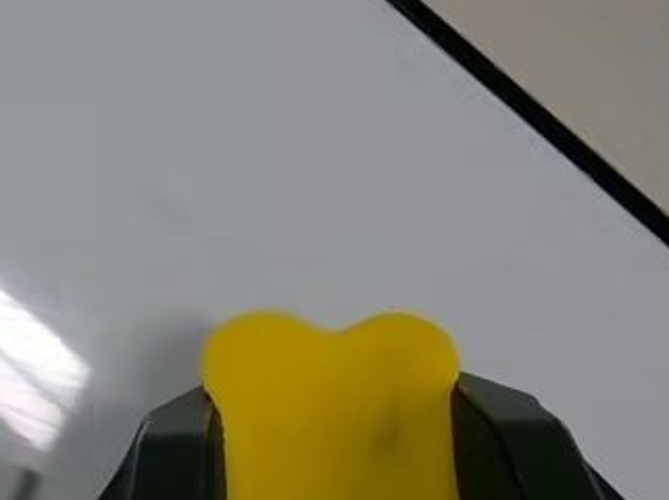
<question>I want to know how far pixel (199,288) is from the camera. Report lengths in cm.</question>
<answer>about 12.1 centimetres</answer>
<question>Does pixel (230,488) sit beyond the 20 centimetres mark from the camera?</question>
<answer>no</answer>
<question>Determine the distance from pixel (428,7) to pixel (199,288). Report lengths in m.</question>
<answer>about 0.064 metres</answer>
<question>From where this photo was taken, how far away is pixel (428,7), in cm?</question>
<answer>about 14.7 centimetres</answer>
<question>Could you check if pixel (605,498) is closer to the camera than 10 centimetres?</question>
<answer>yes</answer>
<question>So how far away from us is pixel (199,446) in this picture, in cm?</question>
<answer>about 7.5 centimetres</answer>
